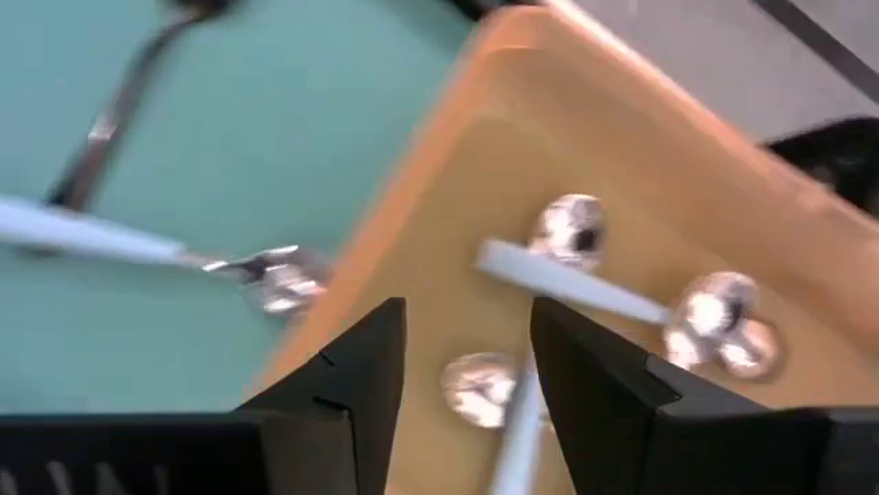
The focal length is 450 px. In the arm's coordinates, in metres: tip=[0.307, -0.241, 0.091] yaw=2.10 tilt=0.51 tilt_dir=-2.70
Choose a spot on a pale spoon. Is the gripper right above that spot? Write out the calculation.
Pale spoon: at (584, 282)
Where the gripper would land: (454, 320)
Offset right in the image ≈ 0.057 m
Offset up in the image ≈ 0.016 m
Image right, in the arm's axes = (cos(yaw), sin(yaw)) = (cos(2.10), sin(2.10)) = (-0.505, 0.863)
Image up, in the arm's axes = (-sin(yaw), cos(yaw)) = (-0.863, -0.505)
Move = offset right · image right + offset up · image up = 0.057 · (-0.505, 0.863) + 0.016 · (-0.863, -0.505) = (-0.043, 0.041) m
Goal = tip + move = (0.307, -0.241) + (-0.043, 0.041) = (0.264, -0.200) m
Distance to move = √((-0.043)² + 0.041²) = 0.059 m
Lined up (within 0.02 m)? 0.059 ≥ 0.02, so no
